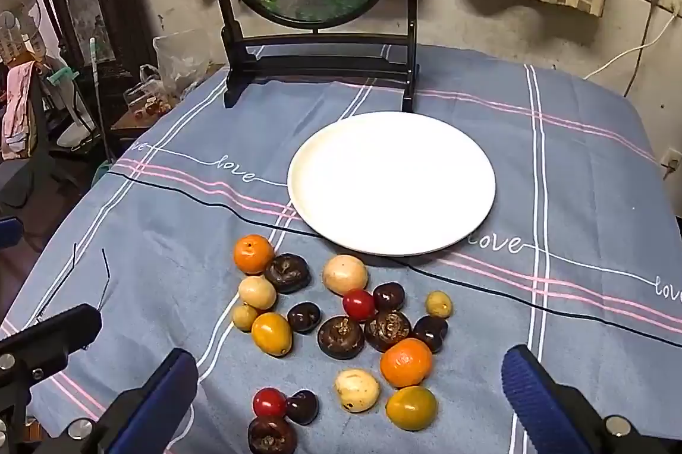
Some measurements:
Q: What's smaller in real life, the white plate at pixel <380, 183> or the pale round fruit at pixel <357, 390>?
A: pale round fruit
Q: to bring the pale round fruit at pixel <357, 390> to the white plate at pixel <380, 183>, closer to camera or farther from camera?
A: farther
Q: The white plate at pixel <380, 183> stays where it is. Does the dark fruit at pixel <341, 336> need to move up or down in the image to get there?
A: up
